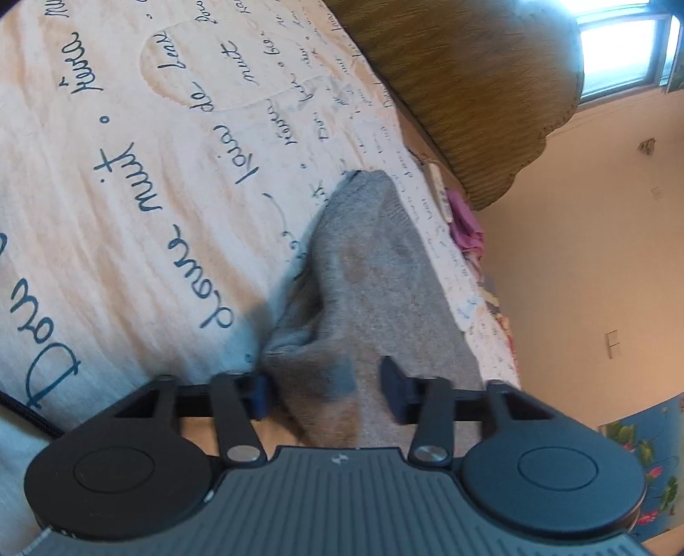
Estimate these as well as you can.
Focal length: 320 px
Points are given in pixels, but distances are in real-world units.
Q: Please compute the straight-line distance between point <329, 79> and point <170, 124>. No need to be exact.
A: Approximately 26 centimeters.
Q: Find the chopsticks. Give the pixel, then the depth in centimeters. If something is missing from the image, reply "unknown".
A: unknown
